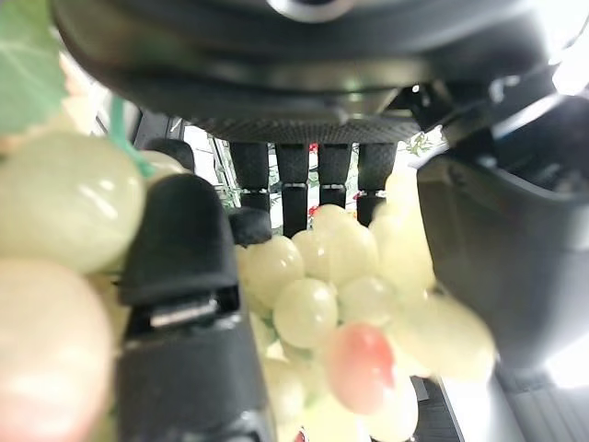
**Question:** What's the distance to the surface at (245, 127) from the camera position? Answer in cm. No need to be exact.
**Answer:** Approx. 7 cm

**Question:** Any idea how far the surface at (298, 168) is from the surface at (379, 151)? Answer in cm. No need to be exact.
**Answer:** Approx. 4 cm

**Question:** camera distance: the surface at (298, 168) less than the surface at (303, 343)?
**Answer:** No

